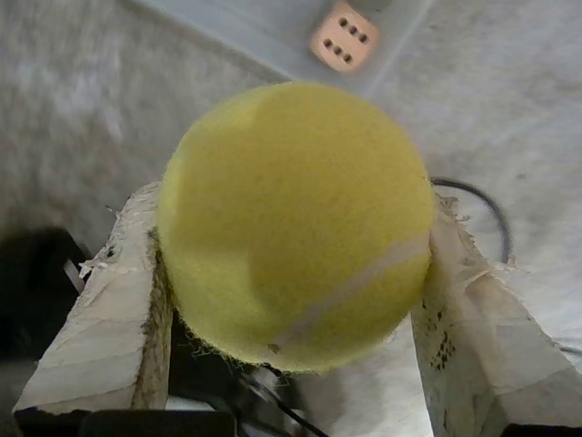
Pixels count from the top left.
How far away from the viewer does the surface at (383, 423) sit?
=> around 81.6cm
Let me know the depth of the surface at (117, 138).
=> around 49.4cm
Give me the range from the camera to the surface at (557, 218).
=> around 57.9cm
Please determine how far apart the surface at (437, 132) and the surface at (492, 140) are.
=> around 6.2cm
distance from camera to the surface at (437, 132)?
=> around 50.9cm
